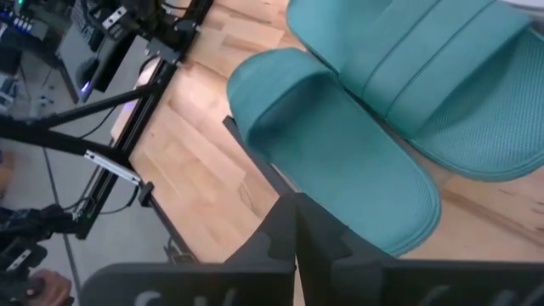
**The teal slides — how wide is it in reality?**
87 millimeters.

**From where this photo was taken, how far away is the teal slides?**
235 millimeters.

